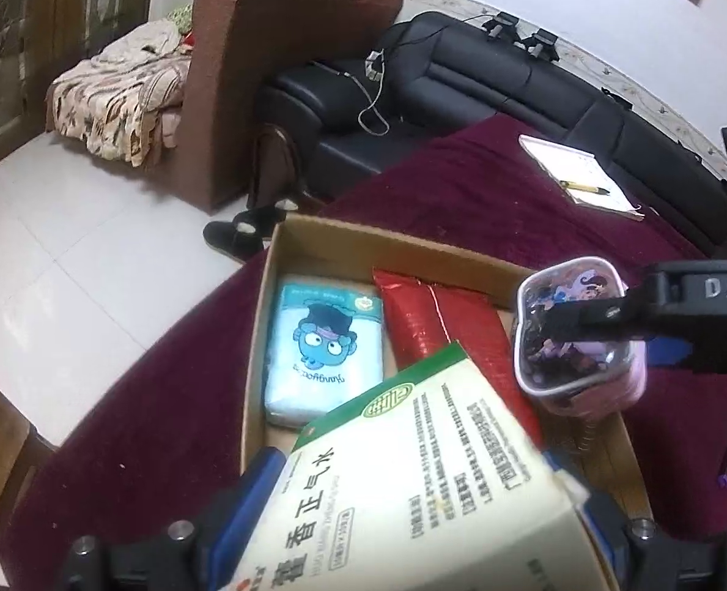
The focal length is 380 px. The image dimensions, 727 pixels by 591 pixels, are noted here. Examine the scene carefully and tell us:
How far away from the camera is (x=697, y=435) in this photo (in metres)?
0.235

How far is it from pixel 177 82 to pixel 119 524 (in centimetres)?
135.5

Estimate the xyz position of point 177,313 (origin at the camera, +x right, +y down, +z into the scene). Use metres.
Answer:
(-0.595, 0.039, 1.094)

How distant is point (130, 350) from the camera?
97.7 centimetres

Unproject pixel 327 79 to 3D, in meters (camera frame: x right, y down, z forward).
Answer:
(-0.148, -0.766, 1.176)

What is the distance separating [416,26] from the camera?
1285 mm

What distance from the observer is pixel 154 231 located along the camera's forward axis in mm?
1303

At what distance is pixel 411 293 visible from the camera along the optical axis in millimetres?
216

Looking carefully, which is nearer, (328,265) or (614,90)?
(328,265)

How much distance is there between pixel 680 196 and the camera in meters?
1.090

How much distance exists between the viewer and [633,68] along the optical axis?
1.081 meters

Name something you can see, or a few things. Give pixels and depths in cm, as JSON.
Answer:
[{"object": "light blue tissue pack", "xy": [326, 353], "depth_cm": 17.5}, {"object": "maroon tablecloth", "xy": [476, 182], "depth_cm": 38.9}, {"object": "pink zip pouch", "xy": [579, 341], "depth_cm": 14.9}, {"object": "open notebook", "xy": [583, 178], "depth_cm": 51.1}]

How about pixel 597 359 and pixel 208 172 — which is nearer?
pixel 597 359

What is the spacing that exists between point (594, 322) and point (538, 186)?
0.362 metres

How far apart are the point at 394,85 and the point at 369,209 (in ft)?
4.265

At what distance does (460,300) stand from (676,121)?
68.19 inches

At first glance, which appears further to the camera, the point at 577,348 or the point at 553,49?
the point at 553,49

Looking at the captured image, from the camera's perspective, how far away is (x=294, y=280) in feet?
0.745
